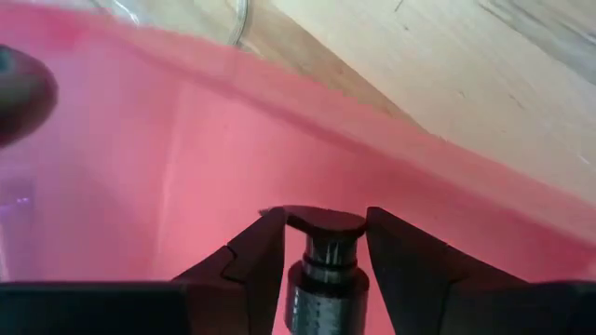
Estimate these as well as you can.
Determine whether the point at (x=319, y=159) is positioned at a distance of less than 60 millimeters from the camera. (Y/N)

N

The point at (x=275, y=185) is less than 400 millimeters from camera, true? (Y/N)

Y

From where the camera stands, is the point at (x=397, y=27) or the point at (x=318, y=188) closer?

the point at (x=397, y=27)

Which is the more distant of the point at (x=274, y=292) and the point at (x=535, y=281)?

the point at (x=535, y=281)

